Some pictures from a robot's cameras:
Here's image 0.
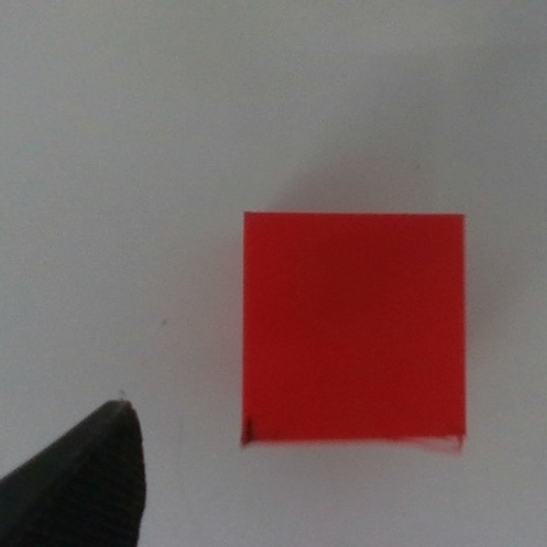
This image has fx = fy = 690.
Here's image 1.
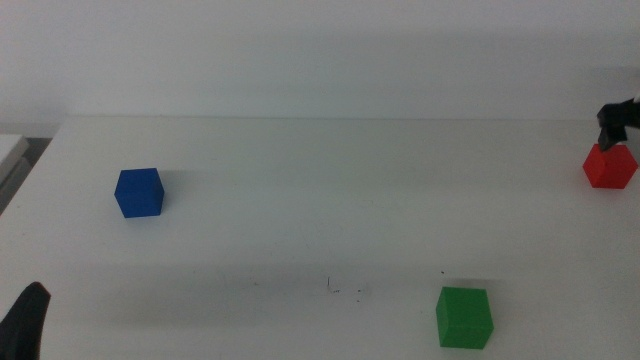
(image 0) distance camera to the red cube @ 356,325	15.4 cm
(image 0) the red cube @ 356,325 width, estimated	5.1 cm
